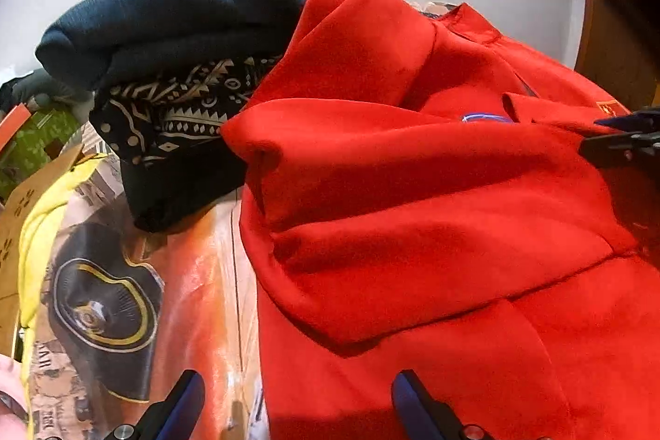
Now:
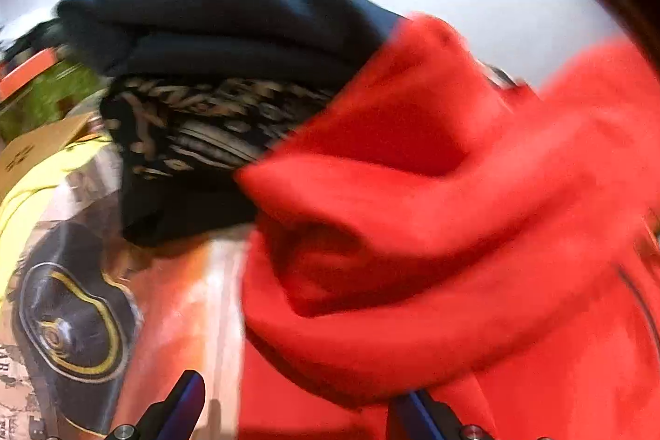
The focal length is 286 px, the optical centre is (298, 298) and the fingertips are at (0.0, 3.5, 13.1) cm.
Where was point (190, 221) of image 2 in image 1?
[192, 199]
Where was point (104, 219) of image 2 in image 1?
[117, 216]
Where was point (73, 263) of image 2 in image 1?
[97, 254]
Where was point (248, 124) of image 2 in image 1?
[218, 98]
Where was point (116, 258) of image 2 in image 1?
[135, 245]
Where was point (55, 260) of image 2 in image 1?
[80, 256]
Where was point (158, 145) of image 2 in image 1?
[147, 137]
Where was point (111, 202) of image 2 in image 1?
[120, 201]
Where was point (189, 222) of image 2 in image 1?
[192, 199]
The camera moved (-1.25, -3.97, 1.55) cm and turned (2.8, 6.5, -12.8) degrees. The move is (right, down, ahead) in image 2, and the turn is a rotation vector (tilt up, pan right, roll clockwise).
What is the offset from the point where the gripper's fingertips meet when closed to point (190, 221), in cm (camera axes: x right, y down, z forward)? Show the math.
Match in image 1: (192, 199)
Lens distortion: too large to triangulate
Estimated depth ≈ 19.8 cm
Right of the camera ≈ -8.1 cm
Down from the camera ≈ -5.8 cm
Offset = (right, down, depth) - fingertips = (-8.1, -5.8, 19.8) - (0.0, 3.5, 13.1) = (-8.1, -9.3, 6.7) cm
Between the fingers? no
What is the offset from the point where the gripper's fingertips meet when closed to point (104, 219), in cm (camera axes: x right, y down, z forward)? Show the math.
Match in image 1: (117, 216)
Lens distortion: too large to triangulate
Estimated depth ≈ 19.2 cm
Right of the camera ≈ -16.2 cm
Down from the camera ≈ -6.6 cm
Offset = (right, down, depth) - fingertips = (-16.2, -6.6, 19.2) - (0.0, 3.5, 13.1) = (-16.2, -10.1, 6.1) cm
Between the fingers? no
